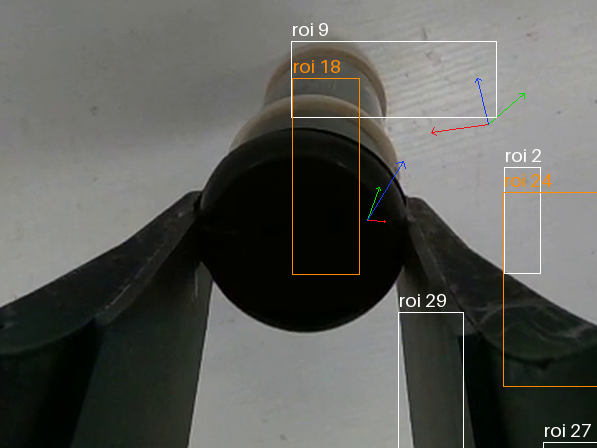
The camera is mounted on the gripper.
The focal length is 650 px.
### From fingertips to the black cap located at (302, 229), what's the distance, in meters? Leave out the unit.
0.028

